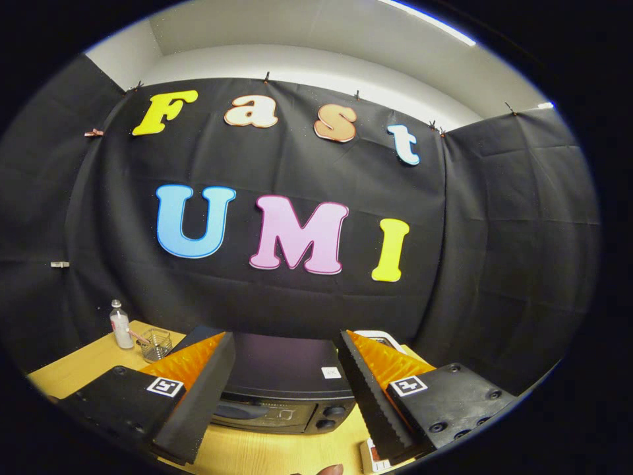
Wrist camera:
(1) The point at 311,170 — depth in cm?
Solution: 84.5
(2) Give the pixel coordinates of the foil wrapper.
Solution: Can't see any foil wrapper
